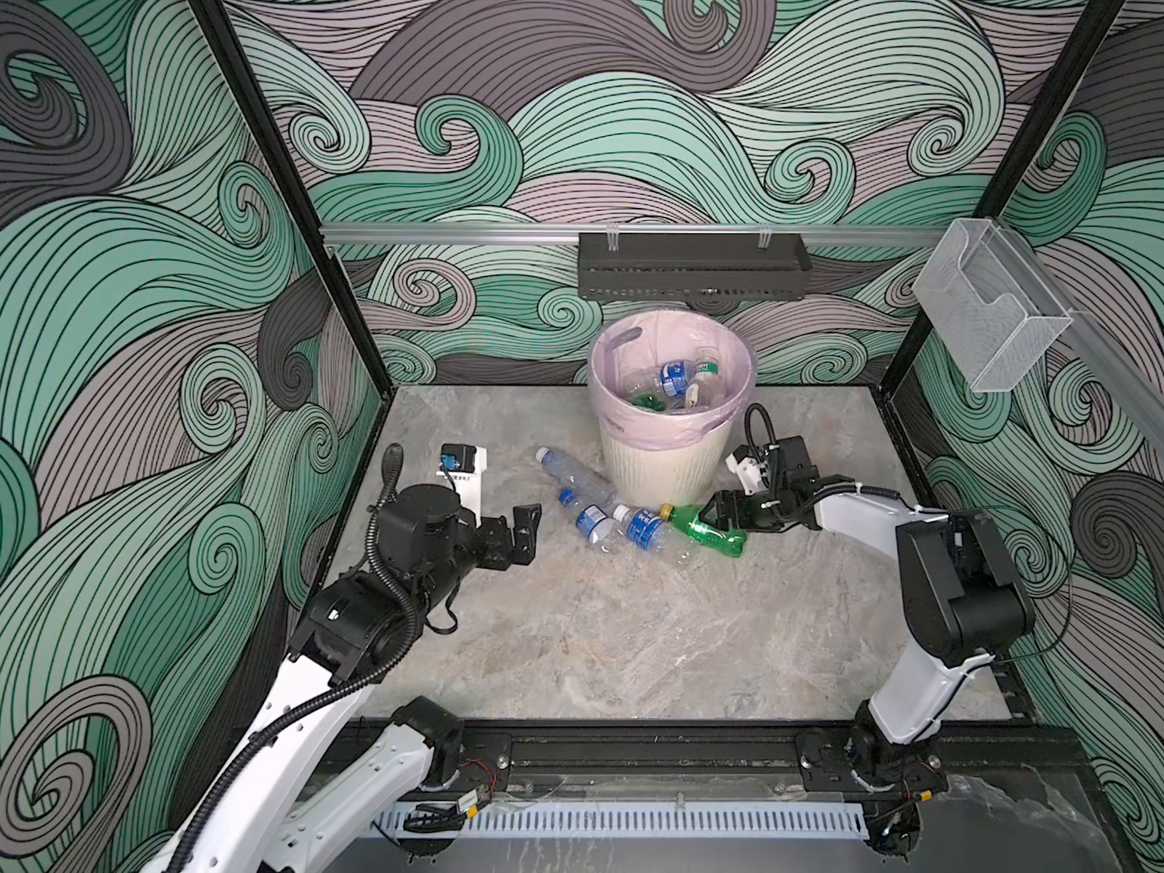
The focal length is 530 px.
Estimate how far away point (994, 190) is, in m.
0.896
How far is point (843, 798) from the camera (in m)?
0.722
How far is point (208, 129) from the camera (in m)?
0.737
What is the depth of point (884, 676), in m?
0.827
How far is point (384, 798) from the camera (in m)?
0.580
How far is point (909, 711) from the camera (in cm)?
59.5
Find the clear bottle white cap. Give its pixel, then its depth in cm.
(572, 473), 102.5 cm
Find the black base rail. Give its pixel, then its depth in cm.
(486, 756), 76.0 cm
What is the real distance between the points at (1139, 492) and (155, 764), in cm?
128.6
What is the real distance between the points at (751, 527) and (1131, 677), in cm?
51.6
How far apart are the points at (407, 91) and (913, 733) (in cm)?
111.3
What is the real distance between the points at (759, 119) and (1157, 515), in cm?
76.6
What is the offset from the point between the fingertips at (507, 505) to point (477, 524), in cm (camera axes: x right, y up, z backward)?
-1.2, -0.6, 10.4
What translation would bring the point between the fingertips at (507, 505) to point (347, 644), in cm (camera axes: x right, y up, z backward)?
-7.8, -7.6, 26.2
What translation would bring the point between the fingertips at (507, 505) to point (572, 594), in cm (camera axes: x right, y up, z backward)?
6.9, -18.5, -21.9
